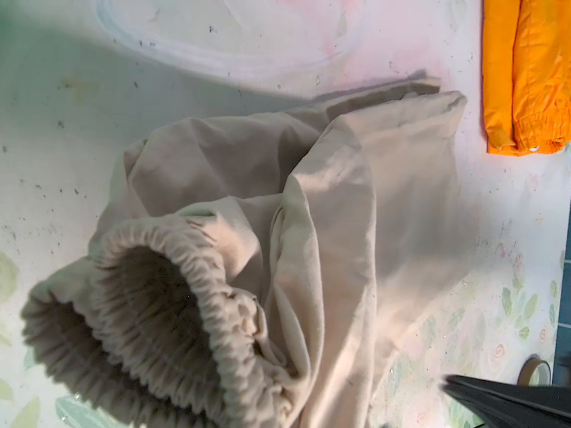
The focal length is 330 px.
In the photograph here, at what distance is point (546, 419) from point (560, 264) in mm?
653

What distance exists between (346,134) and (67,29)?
232mm

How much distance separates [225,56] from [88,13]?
10.4 centimetres

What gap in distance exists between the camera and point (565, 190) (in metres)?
0.697

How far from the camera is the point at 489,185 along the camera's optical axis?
0.543 m

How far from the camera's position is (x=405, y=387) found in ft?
1.447

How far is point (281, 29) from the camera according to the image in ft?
1.075

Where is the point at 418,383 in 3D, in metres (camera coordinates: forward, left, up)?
(0.458, -0.184, -0.222)

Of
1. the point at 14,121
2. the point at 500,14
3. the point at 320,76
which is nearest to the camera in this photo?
the point at 14,121

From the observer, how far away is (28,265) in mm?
211

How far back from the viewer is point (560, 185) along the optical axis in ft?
2.246

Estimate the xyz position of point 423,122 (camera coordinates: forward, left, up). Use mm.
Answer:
(413, -157, 95)

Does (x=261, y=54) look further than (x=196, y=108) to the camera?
Yes

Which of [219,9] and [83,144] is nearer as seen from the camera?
[83,144]

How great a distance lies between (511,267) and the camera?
0.597 metres

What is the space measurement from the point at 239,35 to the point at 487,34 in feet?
1.248

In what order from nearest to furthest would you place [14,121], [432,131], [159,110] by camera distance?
[14,121]
[159,110]
[432,131]

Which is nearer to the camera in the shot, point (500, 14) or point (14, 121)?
point (14, 121)

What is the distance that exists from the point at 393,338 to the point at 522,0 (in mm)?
453

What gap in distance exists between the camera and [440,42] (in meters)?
0.463

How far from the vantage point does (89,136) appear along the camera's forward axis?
23.5 cm

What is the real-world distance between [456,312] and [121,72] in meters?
0.513

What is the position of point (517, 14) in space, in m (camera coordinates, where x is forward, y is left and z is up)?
(0.502, -0.303, 0.243)
